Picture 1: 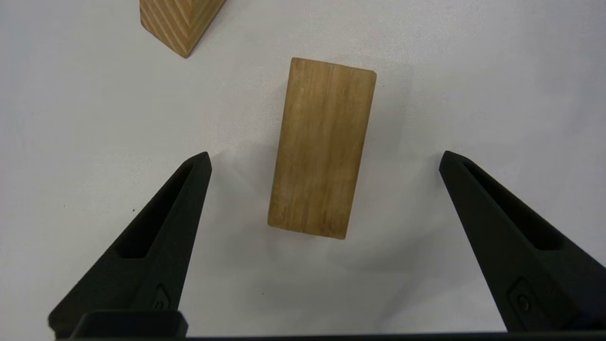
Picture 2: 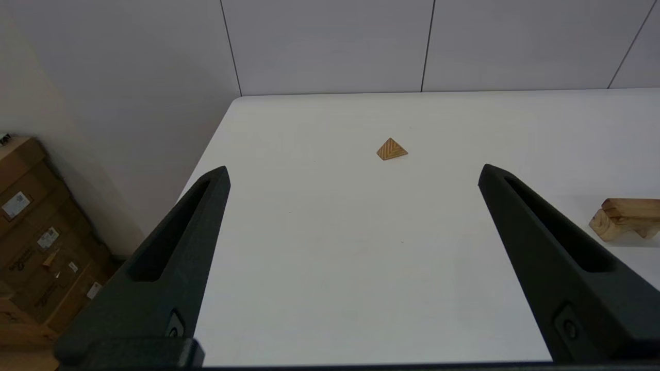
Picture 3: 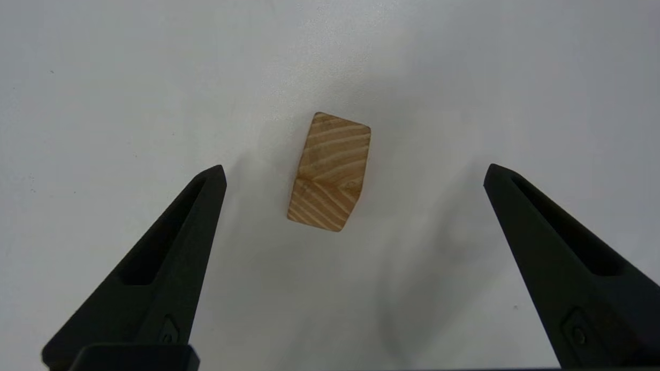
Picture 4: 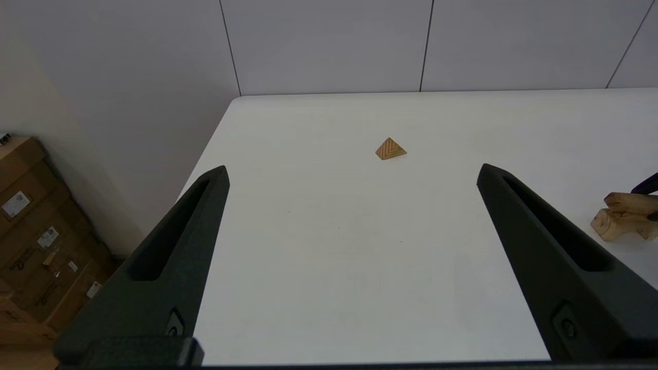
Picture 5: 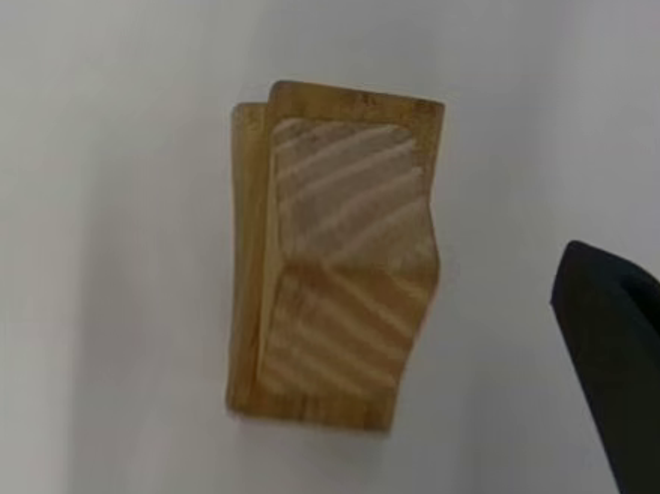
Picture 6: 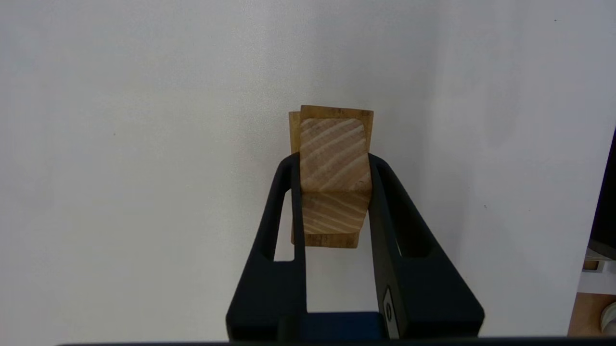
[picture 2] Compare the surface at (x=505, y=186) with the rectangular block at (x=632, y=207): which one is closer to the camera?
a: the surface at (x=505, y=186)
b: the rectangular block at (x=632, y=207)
a
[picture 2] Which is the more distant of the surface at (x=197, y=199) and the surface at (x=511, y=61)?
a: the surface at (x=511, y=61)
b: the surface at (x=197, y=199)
a
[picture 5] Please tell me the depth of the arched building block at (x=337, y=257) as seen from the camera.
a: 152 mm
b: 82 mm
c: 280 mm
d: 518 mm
a
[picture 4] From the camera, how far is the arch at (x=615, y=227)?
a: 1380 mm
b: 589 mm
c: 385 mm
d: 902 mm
c
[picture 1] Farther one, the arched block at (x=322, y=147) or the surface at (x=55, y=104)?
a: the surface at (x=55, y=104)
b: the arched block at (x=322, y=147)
a
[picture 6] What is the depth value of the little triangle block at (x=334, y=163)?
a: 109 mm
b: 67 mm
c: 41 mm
a
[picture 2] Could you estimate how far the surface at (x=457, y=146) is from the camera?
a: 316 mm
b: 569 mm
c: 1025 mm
b
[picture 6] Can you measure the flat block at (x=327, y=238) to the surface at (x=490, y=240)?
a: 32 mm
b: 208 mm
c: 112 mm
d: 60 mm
c
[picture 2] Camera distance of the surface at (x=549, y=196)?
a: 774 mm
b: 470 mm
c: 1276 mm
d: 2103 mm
b
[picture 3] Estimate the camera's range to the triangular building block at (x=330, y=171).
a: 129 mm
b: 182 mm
a
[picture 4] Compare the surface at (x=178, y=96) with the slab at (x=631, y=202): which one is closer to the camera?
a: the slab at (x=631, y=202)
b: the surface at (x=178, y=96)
a
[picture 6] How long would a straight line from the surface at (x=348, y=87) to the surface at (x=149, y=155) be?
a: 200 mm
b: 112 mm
b
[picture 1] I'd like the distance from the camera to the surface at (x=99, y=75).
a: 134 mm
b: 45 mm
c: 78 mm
a
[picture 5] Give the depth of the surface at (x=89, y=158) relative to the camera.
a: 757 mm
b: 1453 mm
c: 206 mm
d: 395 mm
c
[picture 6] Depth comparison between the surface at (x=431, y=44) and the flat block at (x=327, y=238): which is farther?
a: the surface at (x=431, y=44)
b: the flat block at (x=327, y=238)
a
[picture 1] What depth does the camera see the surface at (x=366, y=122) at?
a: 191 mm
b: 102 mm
b
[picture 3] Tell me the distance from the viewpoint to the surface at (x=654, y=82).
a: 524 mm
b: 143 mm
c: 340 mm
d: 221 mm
b
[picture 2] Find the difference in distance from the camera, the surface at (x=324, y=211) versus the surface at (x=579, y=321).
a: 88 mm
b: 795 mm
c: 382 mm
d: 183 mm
c
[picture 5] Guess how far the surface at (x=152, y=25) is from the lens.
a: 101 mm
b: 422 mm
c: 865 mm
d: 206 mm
d
